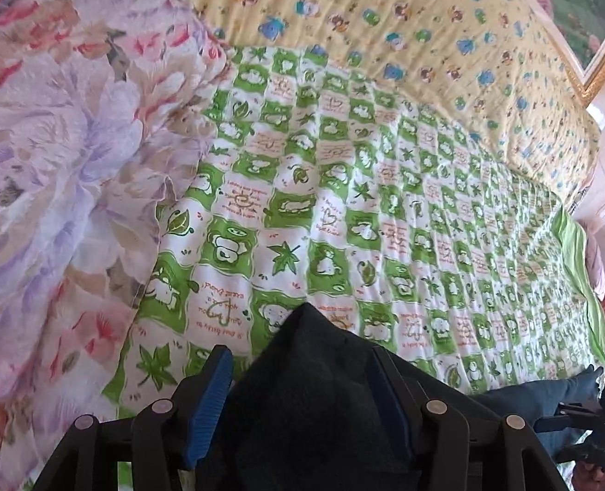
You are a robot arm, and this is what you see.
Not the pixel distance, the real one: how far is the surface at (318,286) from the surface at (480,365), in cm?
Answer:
~19.7 centimeters.
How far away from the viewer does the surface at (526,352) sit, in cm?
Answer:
~28.5 centimeters.
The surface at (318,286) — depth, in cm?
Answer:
~20.9 centimeters.
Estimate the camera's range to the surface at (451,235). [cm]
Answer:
~33.2 centimeters.
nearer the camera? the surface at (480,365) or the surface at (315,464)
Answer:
The surface at (315,464).
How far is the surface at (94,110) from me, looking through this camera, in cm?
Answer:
~14.0 centimeters.
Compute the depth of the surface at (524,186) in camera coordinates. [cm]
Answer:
~53.1 centimeters.
